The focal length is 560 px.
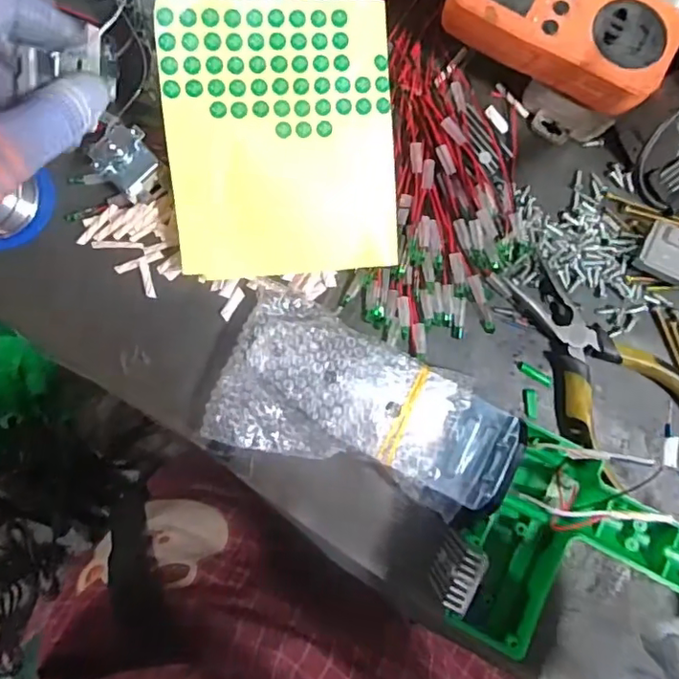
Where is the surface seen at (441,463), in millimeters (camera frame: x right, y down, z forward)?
(56, 65, 328)

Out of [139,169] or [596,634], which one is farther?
[596,634]

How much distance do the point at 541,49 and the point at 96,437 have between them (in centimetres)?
101.2

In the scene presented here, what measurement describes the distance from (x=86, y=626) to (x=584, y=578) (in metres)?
0.33

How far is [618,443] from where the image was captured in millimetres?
370

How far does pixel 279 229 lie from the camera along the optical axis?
33.3 cm

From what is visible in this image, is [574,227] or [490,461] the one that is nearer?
[490,461]

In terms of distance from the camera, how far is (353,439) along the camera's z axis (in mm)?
331

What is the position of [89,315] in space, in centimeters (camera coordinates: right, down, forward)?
(-15.7, -1.8, 34.1)

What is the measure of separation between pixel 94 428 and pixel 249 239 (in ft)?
2.83

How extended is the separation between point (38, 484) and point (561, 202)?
1.00 metres

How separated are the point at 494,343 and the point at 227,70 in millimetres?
230

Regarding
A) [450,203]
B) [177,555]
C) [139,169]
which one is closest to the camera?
[139,169]

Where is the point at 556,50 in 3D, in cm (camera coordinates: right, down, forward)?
(12.1, -16.4, 30.1)

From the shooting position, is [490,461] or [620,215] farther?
[620,215]

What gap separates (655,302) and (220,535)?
36.5 cm

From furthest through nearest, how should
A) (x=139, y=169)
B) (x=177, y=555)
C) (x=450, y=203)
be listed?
(x=177, y=555) → (x=450, y=203) → (x=139, y=169)

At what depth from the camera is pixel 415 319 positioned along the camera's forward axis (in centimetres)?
35.2

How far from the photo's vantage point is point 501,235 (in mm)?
352

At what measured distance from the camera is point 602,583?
0.37 metres

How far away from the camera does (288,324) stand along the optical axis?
0.33m

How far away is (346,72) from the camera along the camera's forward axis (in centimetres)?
30.4

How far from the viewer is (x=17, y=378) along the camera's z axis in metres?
0.94
